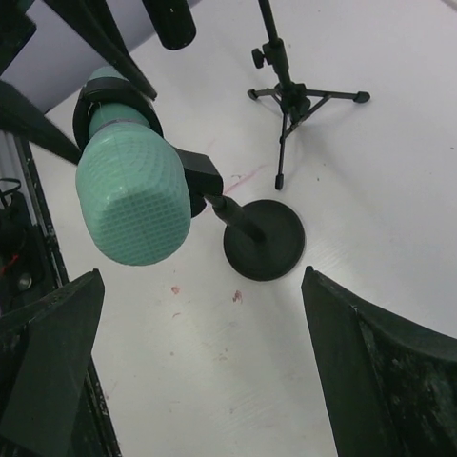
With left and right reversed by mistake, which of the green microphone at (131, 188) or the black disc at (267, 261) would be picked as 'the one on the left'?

the black disc

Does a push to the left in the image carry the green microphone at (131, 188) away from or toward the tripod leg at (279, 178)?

away from

